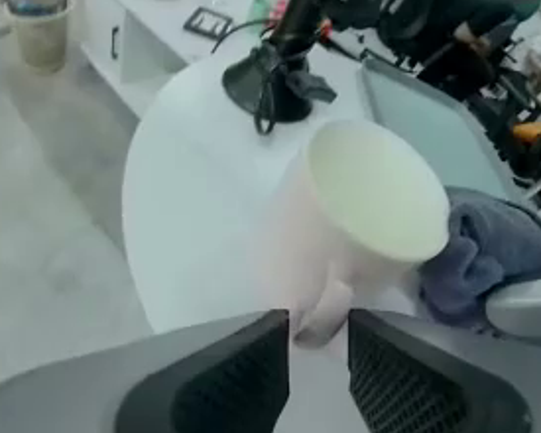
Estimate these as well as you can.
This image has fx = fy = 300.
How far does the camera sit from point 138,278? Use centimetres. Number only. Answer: 16.5
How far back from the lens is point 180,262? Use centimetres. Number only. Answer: 17.8
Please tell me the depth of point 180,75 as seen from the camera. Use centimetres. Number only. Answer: 26.2
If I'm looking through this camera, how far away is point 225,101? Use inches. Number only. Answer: 10.4
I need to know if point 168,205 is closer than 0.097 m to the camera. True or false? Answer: false
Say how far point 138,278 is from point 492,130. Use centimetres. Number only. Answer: 172.1
